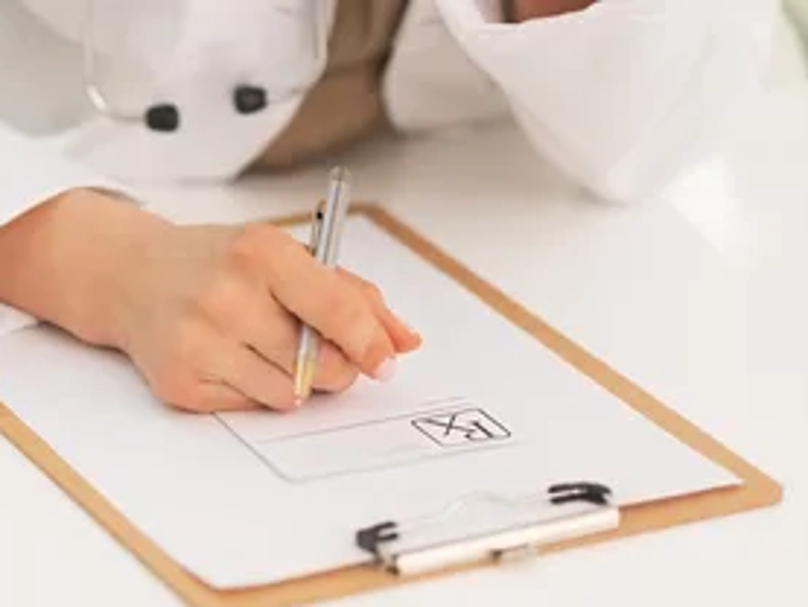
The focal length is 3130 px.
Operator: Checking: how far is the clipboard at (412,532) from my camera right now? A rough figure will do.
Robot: Approximately 114 centimeters.
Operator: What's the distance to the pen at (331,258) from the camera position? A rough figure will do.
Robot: Approximately 125 centimeters.
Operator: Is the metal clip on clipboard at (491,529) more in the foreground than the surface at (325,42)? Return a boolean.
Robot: True
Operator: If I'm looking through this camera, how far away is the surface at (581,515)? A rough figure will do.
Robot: Approximately 116 centimeters.
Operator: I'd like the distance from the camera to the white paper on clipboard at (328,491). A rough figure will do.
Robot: Approximately 118 centimeters.
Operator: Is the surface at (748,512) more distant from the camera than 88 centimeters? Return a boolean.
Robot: True
